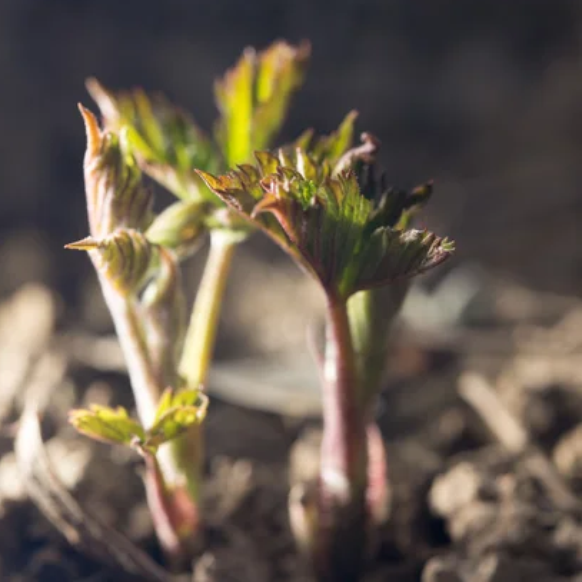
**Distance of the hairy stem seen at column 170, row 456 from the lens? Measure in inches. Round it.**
10

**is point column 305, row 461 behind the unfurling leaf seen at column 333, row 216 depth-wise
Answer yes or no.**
yes

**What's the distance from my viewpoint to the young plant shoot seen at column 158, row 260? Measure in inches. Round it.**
9

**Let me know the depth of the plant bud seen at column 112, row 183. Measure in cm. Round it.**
23

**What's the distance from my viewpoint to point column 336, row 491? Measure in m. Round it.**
0.25

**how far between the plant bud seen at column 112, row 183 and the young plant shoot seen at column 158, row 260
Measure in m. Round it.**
0.02

